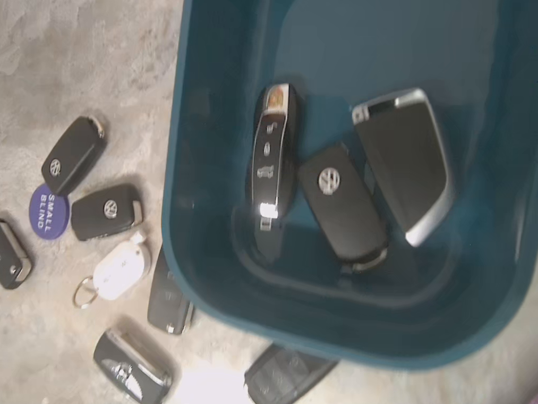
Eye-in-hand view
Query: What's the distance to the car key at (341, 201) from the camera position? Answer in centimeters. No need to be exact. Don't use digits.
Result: twenty-one centimetres
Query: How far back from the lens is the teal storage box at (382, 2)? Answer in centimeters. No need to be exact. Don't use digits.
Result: twenty-one centimetres
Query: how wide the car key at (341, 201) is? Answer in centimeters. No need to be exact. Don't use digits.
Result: three centimetres
